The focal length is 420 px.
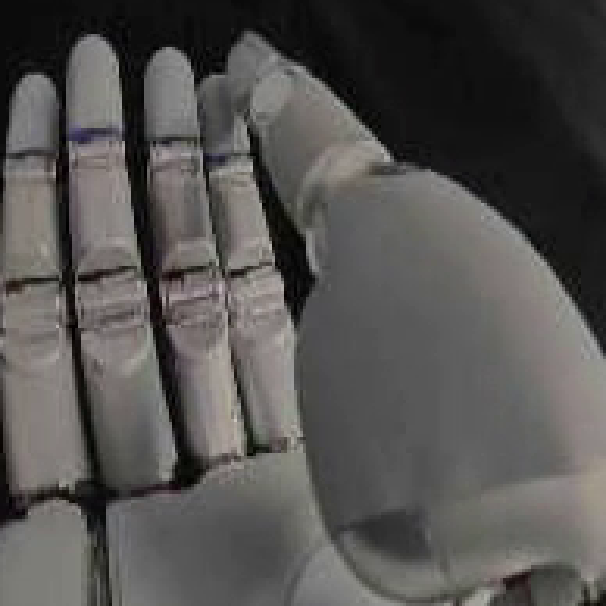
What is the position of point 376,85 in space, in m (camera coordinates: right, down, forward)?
(0.122, -0.286, 0.654)

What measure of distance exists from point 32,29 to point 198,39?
244mm

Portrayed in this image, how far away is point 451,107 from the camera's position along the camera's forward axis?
0.71 metres

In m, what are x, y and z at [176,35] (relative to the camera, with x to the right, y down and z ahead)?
(-0.185, -0.299, 0.536)

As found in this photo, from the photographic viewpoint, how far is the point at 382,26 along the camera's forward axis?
0.65 meters

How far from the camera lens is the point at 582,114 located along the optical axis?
0.83 meters

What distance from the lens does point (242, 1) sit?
0.57 m

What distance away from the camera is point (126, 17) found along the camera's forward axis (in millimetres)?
510

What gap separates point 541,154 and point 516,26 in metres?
0.23

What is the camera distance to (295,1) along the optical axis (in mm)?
596

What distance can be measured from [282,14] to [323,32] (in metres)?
0.07

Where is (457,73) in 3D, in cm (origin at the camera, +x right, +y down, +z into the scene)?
(29.4, -33.9, 71.1)

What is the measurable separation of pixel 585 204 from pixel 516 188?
0.798 feet

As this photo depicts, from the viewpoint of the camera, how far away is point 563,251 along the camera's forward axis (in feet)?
2.69

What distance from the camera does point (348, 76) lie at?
636 millimetres

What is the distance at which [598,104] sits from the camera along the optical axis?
0.85m

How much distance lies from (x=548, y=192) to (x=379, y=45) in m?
0.46

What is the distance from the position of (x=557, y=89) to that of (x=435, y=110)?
380mm
